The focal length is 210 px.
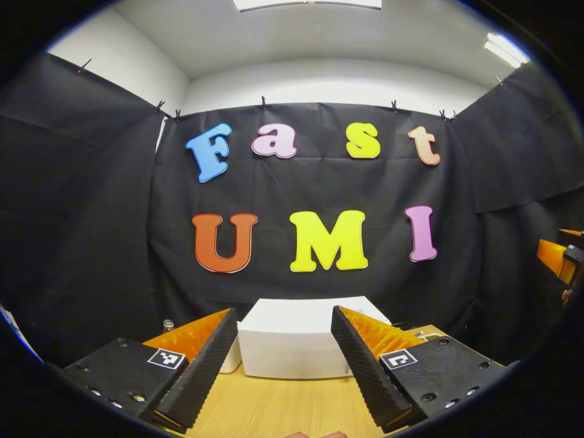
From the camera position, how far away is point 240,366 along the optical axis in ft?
1.563

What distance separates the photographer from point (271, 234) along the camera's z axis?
89.1cm

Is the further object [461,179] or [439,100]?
[439,100]

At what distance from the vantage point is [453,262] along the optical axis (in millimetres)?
761

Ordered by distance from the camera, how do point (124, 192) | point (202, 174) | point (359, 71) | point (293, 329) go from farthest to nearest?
point (359, 71) > point (202, 174) > point (124, 192) > point (293, 329)

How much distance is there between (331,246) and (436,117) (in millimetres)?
1131

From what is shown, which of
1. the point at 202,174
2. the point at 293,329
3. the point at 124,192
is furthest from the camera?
the point at 202,174

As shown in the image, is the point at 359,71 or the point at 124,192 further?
the point at 359,71

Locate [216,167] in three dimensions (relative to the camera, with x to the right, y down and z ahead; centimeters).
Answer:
(-36.6, -28.4, 93.5)

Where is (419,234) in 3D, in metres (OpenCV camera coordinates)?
(0.585, 0.079, 0.826)

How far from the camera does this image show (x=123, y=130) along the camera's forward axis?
26.22 inches

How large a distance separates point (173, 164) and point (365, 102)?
115.9 centimetres

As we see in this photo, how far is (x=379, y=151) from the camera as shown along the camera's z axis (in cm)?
93.7

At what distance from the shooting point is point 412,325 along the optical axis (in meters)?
0.766

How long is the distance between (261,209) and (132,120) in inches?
34.28

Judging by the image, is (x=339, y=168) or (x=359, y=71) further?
(x=359, y=71)

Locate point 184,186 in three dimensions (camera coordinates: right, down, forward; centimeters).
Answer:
(-52.5, -18.1, 91.2)

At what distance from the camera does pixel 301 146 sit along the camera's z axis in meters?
0.951

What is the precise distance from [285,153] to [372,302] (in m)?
0.879

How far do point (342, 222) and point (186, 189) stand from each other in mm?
751

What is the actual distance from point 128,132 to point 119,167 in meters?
0.214

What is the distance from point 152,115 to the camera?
32.52 inches

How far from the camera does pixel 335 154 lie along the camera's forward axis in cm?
93.7
